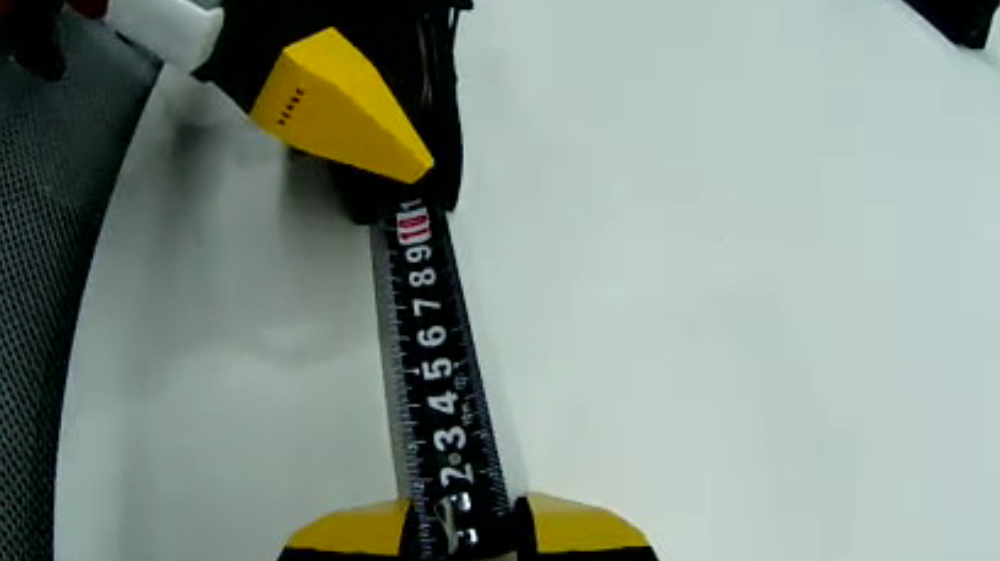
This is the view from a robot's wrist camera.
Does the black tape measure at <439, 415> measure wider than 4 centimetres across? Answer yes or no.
No
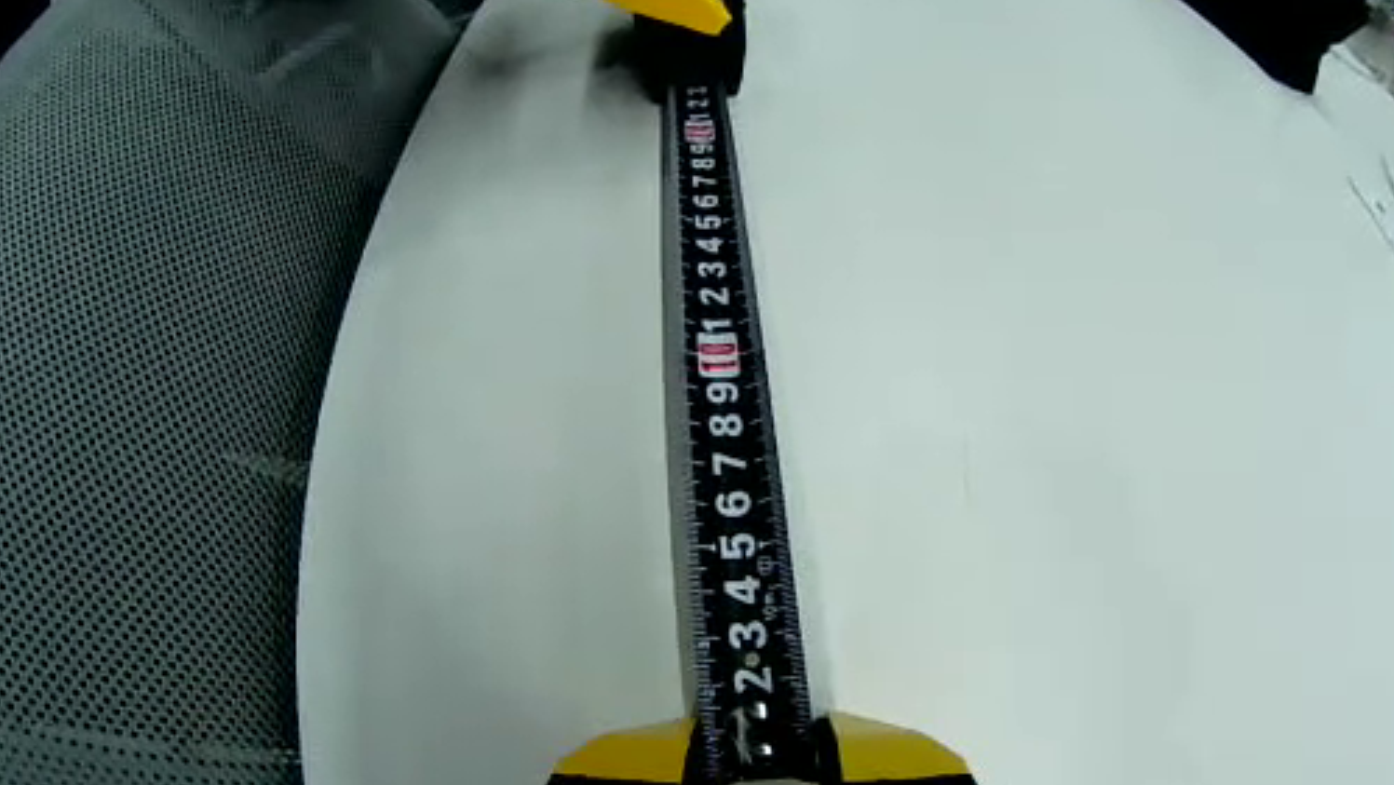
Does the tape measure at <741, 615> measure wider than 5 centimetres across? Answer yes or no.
No
